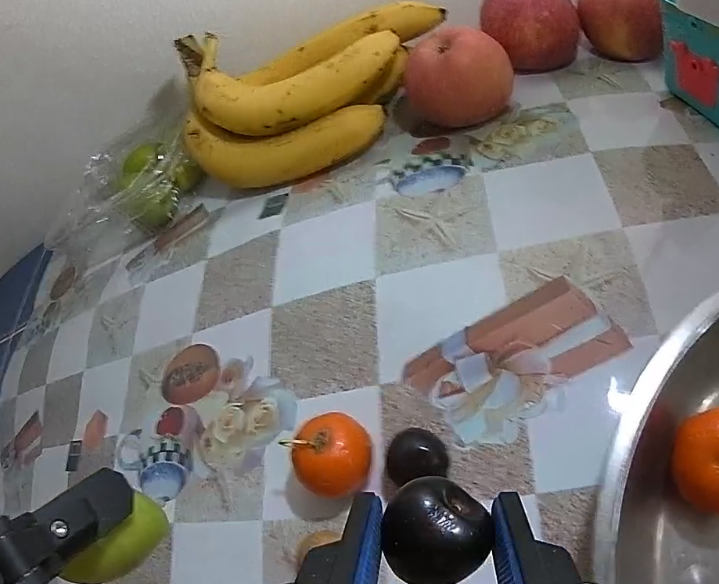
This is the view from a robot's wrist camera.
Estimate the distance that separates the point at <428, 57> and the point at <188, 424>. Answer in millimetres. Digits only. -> 264
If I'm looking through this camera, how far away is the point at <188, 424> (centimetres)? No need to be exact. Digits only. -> 27
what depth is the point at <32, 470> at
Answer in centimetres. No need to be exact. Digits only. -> 33
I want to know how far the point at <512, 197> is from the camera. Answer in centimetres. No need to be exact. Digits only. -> 25
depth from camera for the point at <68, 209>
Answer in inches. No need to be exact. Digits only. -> 17
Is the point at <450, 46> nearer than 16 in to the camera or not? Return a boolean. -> true
